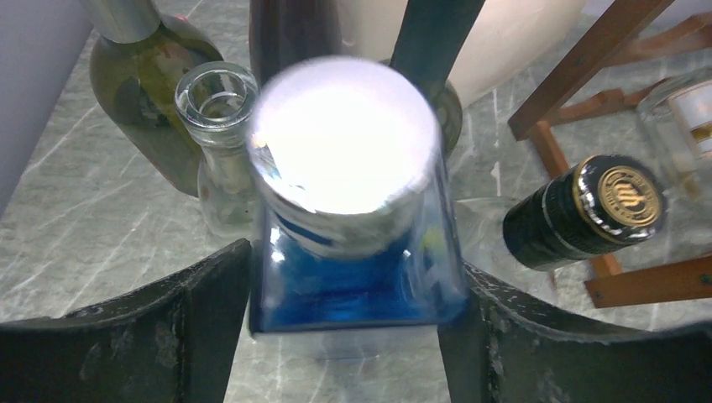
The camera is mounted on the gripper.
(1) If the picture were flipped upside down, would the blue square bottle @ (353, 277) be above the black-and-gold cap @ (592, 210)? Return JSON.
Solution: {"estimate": "yes"}
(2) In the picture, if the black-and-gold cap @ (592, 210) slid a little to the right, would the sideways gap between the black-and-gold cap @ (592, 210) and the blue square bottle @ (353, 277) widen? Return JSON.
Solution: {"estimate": "yes"}
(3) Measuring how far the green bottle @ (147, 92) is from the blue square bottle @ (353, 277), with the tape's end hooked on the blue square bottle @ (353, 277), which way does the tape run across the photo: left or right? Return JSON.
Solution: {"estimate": "left"}
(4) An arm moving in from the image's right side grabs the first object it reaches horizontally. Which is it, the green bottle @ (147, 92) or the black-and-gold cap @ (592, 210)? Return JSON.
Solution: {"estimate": "the black-and-gold cap"}
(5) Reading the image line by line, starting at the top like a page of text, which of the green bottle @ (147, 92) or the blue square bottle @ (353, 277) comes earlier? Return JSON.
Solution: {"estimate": "the green bottle"}
